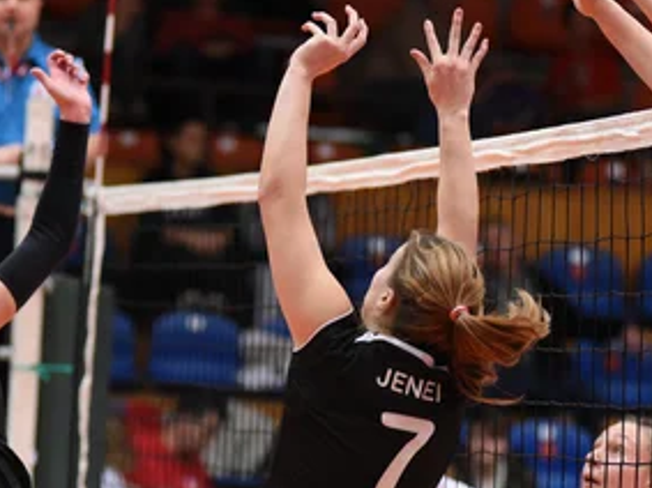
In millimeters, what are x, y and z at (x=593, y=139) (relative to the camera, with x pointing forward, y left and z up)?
(4744, -724, 285)

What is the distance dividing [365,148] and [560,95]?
161cm

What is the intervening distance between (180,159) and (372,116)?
6.94ft

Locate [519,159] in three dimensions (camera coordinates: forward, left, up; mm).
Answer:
(4992, -550, 240)

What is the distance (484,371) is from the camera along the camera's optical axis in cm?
378

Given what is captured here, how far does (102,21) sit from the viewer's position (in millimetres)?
12673

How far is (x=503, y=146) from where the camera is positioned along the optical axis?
5.09 m

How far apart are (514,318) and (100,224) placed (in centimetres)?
369

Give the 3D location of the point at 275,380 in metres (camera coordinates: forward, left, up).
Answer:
(10.21, 0.29, -0.79)

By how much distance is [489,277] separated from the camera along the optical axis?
32.2ft

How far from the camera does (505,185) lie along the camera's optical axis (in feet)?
36.7

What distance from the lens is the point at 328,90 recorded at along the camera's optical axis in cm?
1312

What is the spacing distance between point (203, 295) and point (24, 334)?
12.0 feet

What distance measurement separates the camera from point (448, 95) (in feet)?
13.5

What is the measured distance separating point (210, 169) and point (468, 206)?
7947 mm

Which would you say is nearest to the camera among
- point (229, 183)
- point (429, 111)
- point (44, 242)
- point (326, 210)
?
point (44, 242)

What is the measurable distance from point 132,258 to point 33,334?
2.96 meters

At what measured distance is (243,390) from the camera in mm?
9228

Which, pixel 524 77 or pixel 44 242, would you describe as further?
pixel 524 77

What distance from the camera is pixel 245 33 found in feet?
43.0

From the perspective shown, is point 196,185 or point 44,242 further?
point 196,185

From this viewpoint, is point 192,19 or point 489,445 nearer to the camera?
point 489,445

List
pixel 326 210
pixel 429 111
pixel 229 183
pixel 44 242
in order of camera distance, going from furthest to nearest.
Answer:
pixel 429 111 → pixel 326 210 → pixel 229 183 → pixel 44 242
